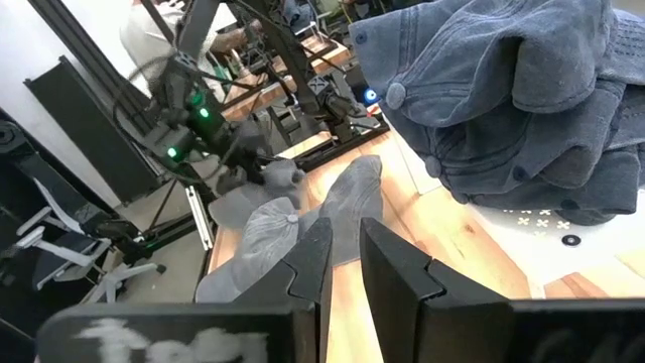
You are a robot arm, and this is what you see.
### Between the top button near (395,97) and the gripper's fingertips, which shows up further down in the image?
The gripper's fingertips

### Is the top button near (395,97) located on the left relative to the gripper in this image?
No

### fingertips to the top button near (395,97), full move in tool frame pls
40 mm to the right, then 31 mm up, then 129 mm forward

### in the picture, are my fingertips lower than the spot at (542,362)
No

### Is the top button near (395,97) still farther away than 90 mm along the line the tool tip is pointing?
Yes

